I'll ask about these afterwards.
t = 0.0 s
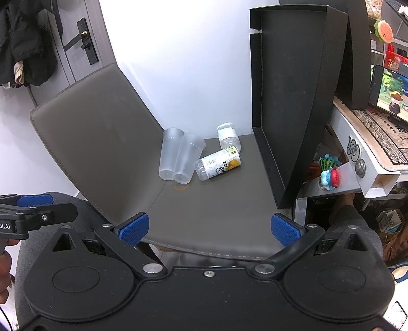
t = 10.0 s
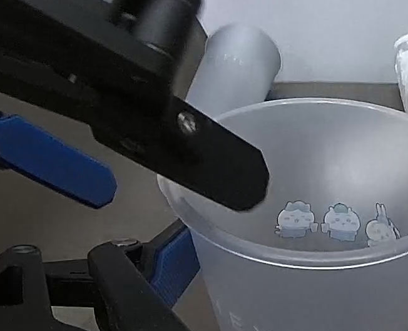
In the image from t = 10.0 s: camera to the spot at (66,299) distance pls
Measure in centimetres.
9.1cm.

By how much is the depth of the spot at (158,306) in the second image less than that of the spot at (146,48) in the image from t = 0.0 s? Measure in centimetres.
37.0cm.

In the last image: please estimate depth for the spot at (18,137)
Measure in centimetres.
11.5cm.

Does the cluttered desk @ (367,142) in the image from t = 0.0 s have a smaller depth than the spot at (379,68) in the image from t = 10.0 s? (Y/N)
Y.

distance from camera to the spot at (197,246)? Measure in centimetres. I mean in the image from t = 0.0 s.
36.2cm.

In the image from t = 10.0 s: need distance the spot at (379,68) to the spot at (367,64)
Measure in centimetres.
1.3cm.

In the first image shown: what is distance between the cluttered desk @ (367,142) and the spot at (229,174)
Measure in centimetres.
36.2cm.

